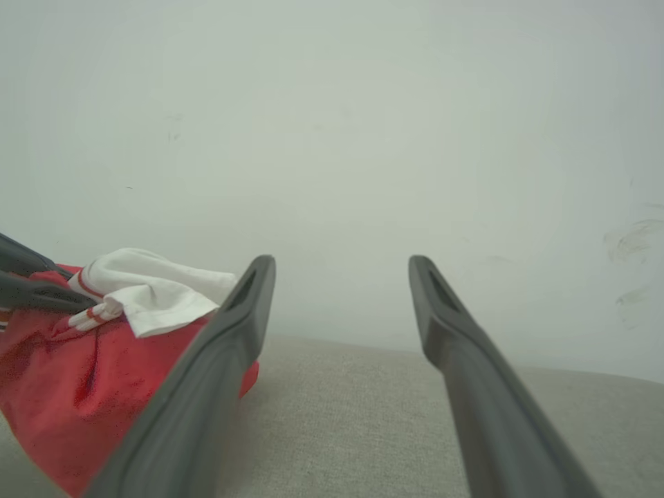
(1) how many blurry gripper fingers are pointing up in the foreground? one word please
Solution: two
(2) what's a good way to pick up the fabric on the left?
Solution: pinch a loose fold and lift slowly
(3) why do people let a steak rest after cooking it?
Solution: resting helps the meat hold on to its juices when you slice it.
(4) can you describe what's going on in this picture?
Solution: some red and white fabric is bunched up on the left, with dark gripper jaws pinching it. the surface below is grey, and behind it is a plain pale wall with a few smudges. blurry grey gripper fingers stick up in the foreground.
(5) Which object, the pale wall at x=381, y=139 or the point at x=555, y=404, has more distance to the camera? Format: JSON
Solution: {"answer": "pale wall at x=381, y=139"}
